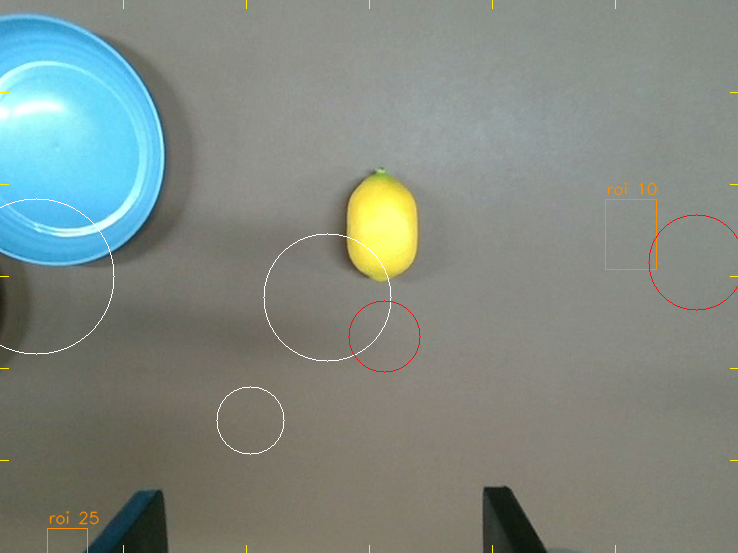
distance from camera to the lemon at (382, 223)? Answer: ~42 centimetres
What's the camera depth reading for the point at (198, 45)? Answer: ~45 centimetres
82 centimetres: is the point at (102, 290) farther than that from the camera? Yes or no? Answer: no
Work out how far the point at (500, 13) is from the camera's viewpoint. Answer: ~45 centimetres
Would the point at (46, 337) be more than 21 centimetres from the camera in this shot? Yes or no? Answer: yes
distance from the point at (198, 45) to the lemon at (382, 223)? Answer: ~22 centimetres
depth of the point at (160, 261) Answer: ~48 centimetres
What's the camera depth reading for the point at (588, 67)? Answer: ~46 centimetres
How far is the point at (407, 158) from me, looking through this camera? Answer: ~47 centimetres
